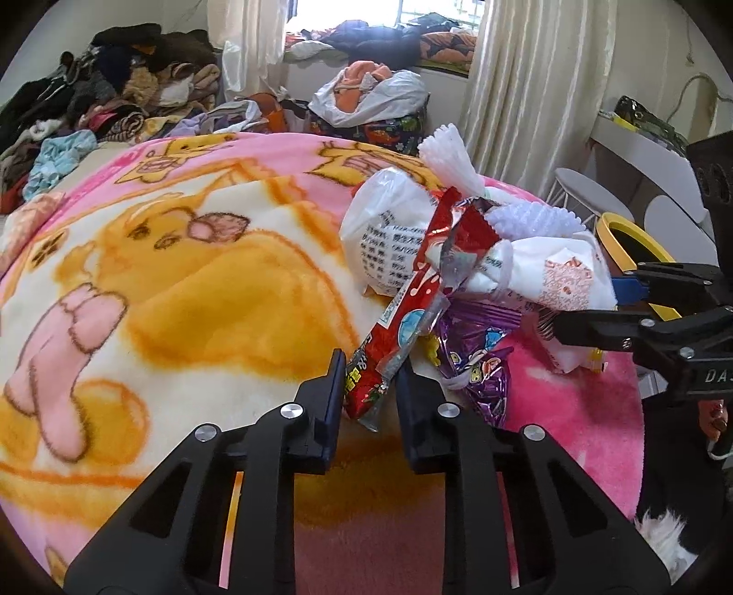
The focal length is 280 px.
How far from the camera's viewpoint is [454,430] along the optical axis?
0.224 ft

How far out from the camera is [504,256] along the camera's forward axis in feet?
0.372

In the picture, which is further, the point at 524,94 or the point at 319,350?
the point at 524,94

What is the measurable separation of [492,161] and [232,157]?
1266mm

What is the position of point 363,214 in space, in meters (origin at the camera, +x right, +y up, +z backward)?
(-0.001, 0.035, -0.128)

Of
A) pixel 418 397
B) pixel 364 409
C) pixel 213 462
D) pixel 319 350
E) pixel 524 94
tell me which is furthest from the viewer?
pixel 524 94

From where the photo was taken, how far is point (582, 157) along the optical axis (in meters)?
1.001

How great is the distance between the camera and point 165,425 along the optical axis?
0.099 metres

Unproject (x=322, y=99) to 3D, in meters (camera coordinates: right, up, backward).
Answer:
(-0.177, 0.775, -0.940)

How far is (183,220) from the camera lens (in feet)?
0.707

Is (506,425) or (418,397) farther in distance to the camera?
(506,425)

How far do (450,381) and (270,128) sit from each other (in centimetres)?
147.8

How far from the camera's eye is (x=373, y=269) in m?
0.135

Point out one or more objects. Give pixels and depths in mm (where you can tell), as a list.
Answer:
- long red foil snack wrapper (403, 316): 103 mm
- pink-and-yellow cartoon fleece blanket (183, 275)

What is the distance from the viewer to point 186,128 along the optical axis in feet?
2.840

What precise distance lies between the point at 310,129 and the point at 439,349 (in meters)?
1.295

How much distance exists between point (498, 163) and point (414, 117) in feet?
1.686

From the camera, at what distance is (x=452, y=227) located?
97mm
